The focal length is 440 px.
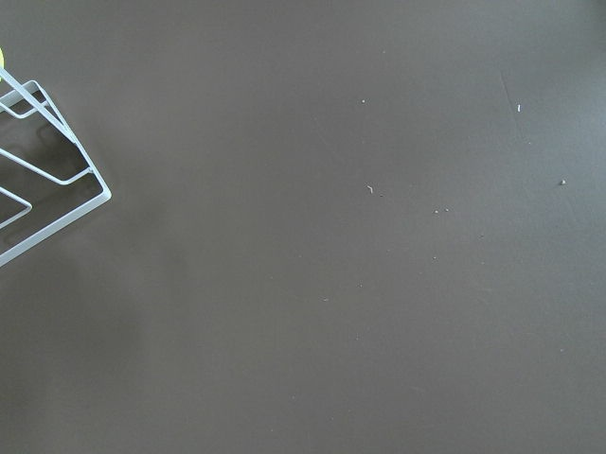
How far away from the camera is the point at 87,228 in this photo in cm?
36.9

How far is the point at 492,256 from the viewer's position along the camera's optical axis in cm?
37.6

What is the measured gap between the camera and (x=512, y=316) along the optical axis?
365mm

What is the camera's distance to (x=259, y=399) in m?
0.342

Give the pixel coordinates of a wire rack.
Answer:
(38, 180)

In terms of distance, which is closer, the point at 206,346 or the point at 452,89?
the point at 206,346

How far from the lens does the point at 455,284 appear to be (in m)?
0.369

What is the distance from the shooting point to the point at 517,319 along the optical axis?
364mm

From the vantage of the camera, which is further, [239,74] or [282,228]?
[239,74]

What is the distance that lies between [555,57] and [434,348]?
30.8 centimetres

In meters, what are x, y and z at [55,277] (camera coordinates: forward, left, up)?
(0.358, 0.202, -0.039)

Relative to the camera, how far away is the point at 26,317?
1.147 feet

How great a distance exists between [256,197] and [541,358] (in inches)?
10.65

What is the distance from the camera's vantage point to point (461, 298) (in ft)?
1.203

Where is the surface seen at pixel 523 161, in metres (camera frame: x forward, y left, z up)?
(0.399, -0.199, 0.062)

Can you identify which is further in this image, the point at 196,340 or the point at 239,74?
the point at 239,74

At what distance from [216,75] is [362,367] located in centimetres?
28.9

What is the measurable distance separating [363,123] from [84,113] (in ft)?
0.821
